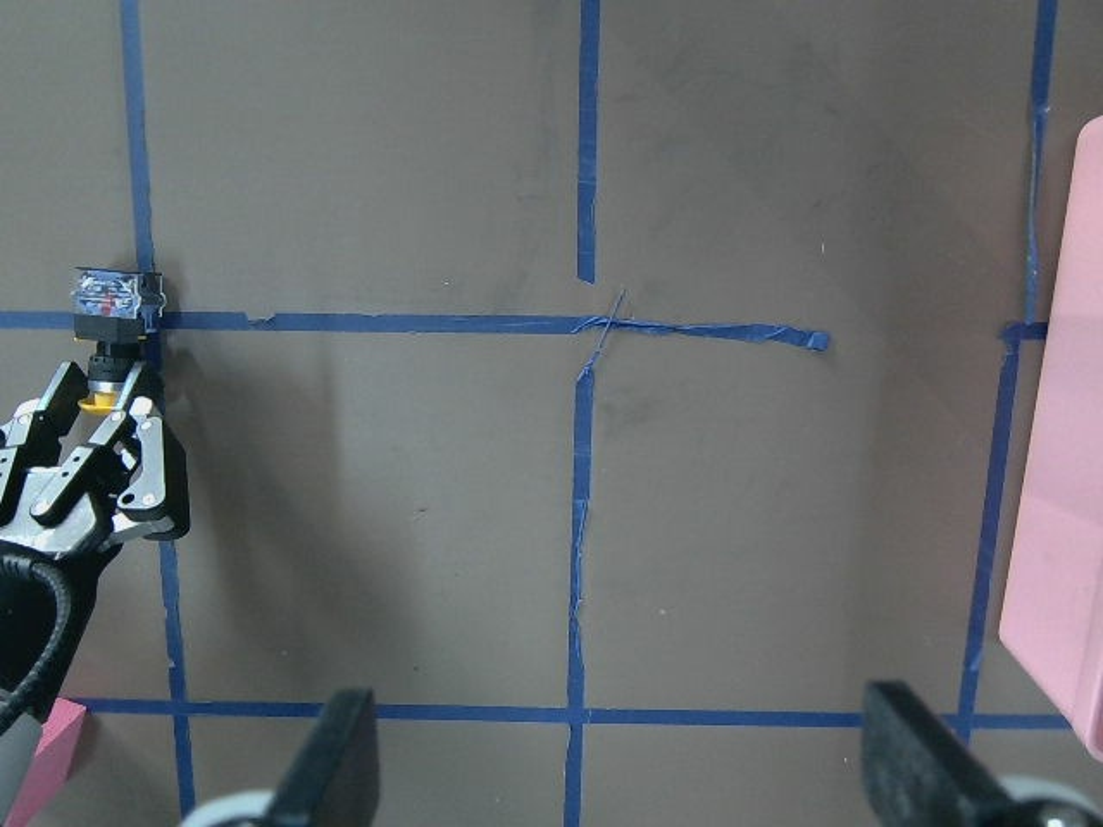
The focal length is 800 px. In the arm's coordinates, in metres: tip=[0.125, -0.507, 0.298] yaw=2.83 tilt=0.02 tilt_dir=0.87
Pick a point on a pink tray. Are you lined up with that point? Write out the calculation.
Pink tray: at (1052, 624)
Going straight down, the gripper lands at: (584, 454)
Offset right in the image ≈ 0.239 m
Offset up in the image ≈ -0.086 m
Image right, in the arm's axes = (cos(yaw), sin(yaw)) = (cos(2.83), sin(2.83)) = (-0.952, 0.307)
Image up, in the arm's axes = (-sin(yaw), cos(yaw)) = (-0.307, -0.952)
Move = offset right × image right + offset up × image up = 0.239 × (-0.952, 0.307) + (-0.086) × (-0.307, -0.952) = (-0.201, 0.155) m
Goal = tip + move = (0.125, -0.507) + (-0.201, 0.155) = (-0.076, -0.352) m
Distance to move = √((-0.201)² + 0.155²) = 0.254 m
Lined up (within 0.02 m)? 0.254 ≥ 0.02, so no
